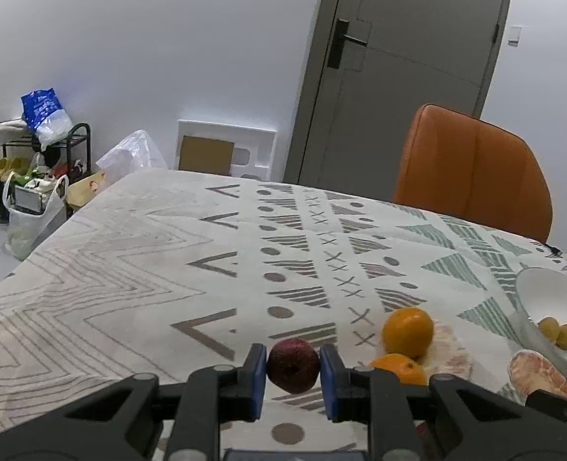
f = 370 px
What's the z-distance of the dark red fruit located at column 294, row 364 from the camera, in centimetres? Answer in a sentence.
The dark red fruit located at column 294, row 364 sits 13 centimetres from the camera.
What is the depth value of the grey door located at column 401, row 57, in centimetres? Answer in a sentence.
In camera coordinates, the grey door located at column 401, row 57 has a depth of 148 centimetres.
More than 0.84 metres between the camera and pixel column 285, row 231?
no
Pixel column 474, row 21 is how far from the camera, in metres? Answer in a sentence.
Seen from the camera, pixel column 474, row 21 lies at a depth of 1.37 metres.
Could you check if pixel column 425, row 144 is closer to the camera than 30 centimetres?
no
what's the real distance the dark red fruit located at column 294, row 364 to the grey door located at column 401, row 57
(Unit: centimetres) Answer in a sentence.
Between the dark red fruit located at column 294, row 364 and the grey door located at column 401, row 57, the distance is 168 centimetres.
